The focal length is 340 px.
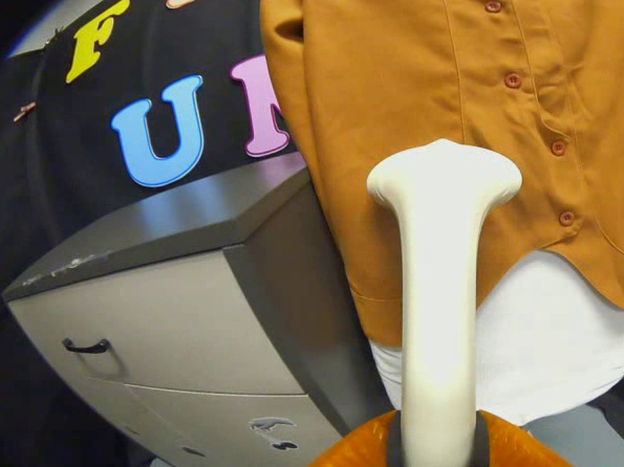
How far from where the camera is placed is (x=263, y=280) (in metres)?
0.23

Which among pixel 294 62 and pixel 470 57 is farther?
pixel 294 62

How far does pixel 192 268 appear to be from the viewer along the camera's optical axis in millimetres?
228

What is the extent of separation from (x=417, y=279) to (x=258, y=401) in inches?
10.02

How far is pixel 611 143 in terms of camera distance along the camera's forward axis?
23.2cm

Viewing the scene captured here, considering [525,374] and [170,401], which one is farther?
[170,401]

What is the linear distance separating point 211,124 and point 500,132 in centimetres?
76.9

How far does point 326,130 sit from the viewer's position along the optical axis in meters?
0.29

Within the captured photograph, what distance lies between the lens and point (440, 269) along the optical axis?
131 mm

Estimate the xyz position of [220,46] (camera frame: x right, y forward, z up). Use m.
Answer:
(-0.303, 0.769, 0.560)

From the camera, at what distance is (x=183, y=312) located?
0.25 meters

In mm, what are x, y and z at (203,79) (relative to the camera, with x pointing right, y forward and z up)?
(-331, 804, 462)

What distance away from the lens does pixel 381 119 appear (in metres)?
0.28

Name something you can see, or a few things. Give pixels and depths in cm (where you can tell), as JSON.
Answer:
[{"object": "brown-orange button shirt", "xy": [433, 76], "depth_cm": 26.5}, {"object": "white garment steamer", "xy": [437, 318], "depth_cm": 12.1}, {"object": "grey cabinet", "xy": [181, 328], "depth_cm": 26.5}, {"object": "dark drawer handle", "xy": [94, 349]}]

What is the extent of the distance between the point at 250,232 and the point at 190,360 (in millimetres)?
168

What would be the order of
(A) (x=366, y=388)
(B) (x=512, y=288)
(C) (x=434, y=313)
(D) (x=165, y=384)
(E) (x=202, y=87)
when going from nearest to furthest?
(C) (x=434, y=313) → (B) (x=512, y=288) → (D) (x=165, y=384) → (A) (x=366, y=388) → (E) (x=202, y=87)

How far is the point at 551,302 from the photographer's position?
277 millimetres

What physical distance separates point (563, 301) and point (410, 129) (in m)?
0.25
